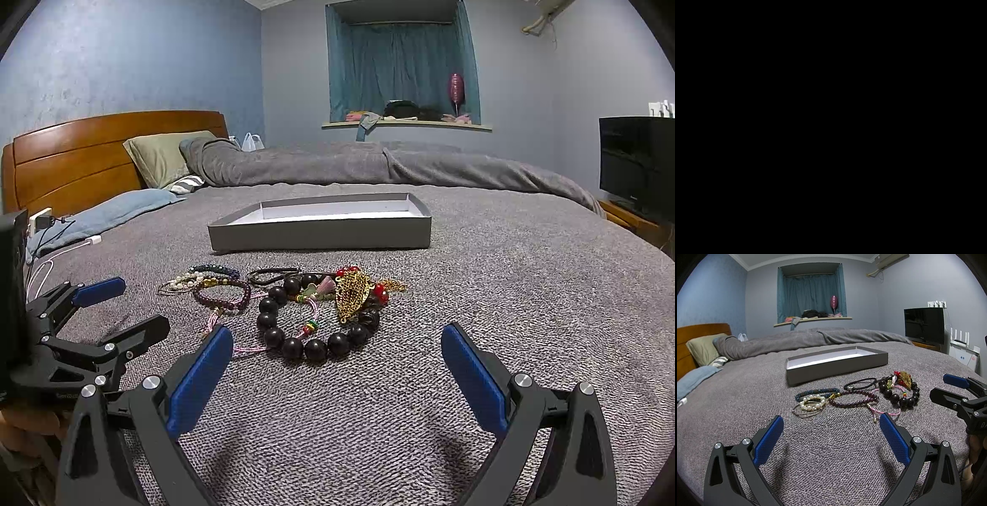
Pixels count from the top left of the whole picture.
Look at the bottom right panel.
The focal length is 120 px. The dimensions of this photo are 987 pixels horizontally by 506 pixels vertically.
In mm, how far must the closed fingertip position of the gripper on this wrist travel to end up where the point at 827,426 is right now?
21

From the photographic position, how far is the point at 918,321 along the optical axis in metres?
1.142

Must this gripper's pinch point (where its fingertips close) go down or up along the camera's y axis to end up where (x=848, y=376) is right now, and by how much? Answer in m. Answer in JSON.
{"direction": "up", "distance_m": 0.047}

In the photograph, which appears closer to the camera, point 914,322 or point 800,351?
point 800,351

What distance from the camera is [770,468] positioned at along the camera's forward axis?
90mm

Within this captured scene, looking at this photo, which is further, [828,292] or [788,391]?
[828,292]

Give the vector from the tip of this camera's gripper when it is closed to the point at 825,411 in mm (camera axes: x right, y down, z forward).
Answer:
(-9, 6, 28)

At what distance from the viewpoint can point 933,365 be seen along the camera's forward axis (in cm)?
29.1

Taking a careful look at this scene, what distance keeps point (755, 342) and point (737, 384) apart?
78.2cm

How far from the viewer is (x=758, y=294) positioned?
1622 mm

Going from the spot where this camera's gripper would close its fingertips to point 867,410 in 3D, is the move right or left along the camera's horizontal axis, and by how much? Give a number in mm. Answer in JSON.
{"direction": "right", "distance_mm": 48}

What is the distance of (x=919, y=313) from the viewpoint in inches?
41.89

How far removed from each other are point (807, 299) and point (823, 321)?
935 millimetres

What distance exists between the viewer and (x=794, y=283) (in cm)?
210.0

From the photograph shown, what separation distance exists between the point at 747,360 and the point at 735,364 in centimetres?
11.4

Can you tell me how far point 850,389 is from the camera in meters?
0.208

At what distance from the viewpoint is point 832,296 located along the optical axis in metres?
2.406

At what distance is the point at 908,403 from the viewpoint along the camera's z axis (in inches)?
6.18

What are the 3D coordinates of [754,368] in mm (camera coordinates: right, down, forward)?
(-363, -63, 470)

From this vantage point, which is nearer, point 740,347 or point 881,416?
point 881,416

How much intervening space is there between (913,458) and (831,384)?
20.3cm

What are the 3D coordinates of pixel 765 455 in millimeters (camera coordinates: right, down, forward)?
(-48, 54, 65)

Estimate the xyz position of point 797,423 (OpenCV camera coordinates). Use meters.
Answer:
(-0.044, 0.053, 0.139)

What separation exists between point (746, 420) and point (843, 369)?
235 mm

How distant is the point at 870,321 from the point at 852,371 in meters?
2.565

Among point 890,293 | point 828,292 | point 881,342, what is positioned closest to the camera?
point 881,342

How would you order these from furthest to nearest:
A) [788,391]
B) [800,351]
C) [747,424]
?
[800,351] > [788,391] > [747,424]
